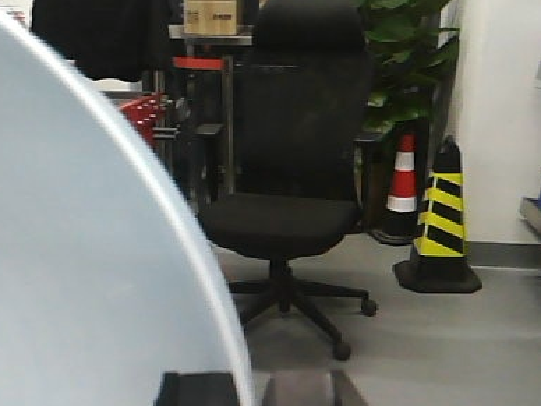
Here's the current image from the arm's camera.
Q: Estimate the true distance between the spot at pixel [393, 357] and the spot at pixel [434, 370]. I need it in feet. Tell me briefly.
A: approx 0.4 ft
Q: Camera-to-spot at pixel [434, 370] range? I need it in feet. Tell me briefly.
A: Close to 7.3 ft.
Q: Tell me which of the spot at pixel [321, 290] and the spot at pixel [56, 137] is more distant from the lens. Answer in a sentence.
A: The spot at pixel [321, 290] is the farther one.
Q: Quick one: depth of the spot at pixel [536, 274]? I need it in feet. Tell me briefly.
A: Estimated at 9.8 ft.
